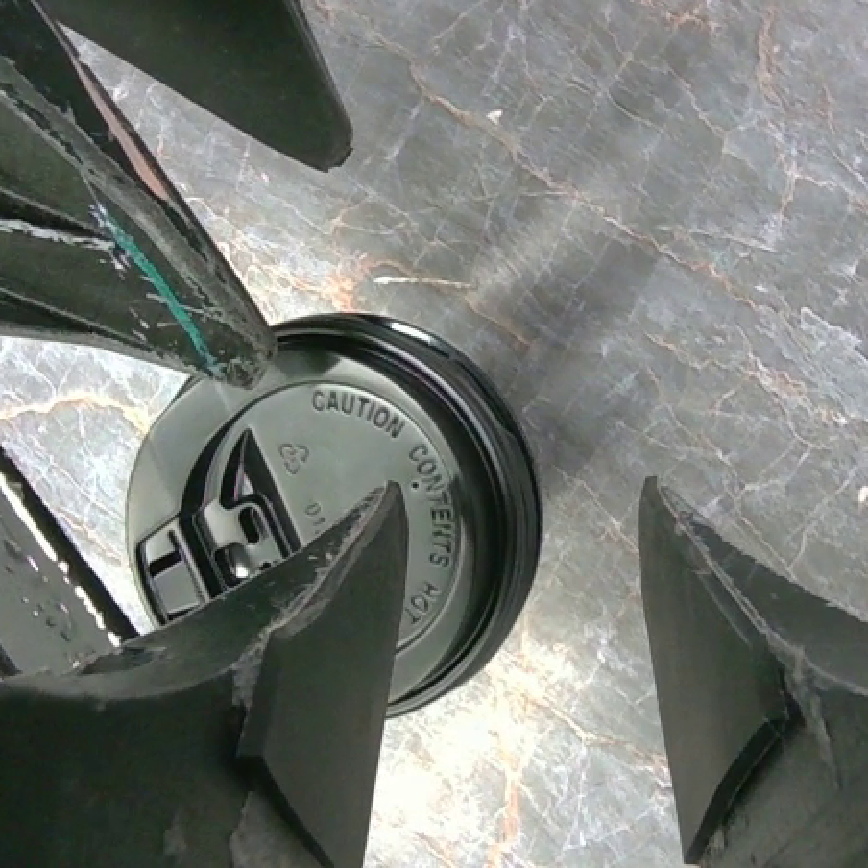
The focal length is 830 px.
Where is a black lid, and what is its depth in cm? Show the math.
Position in the image: (373, 411)
Endpoints: (156, 422), (533, 572)
Span in the image = sqrt((533 - 156)^2 + (572 - 422)^2) = 406 px
Real span ≈ 8.6 cm
Distance from the camera = focal length * real span / span in the image = 830 * 8.6 / 406 = 17.6 cm
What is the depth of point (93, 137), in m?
0.115
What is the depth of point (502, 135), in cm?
27.2
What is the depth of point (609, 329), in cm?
26.8
